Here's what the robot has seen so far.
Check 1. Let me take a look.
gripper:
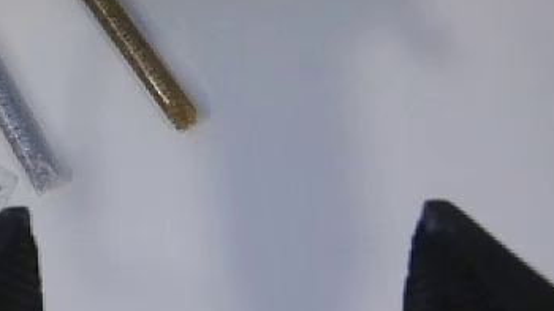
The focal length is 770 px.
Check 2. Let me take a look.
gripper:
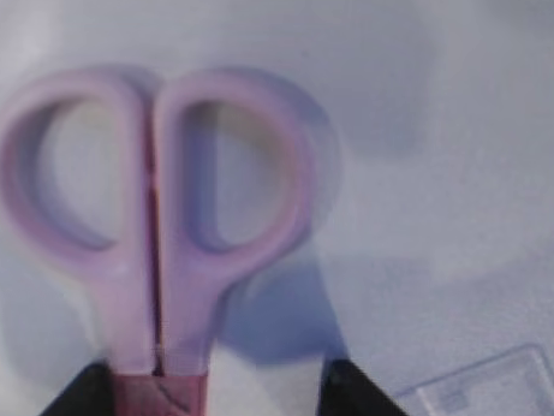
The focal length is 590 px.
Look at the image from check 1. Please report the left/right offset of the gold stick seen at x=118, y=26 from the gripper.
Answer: left 5 centimeters
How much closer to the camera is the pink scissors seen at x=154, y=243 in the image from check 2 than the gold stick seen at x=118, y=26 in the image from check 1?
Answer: 29 centimeters
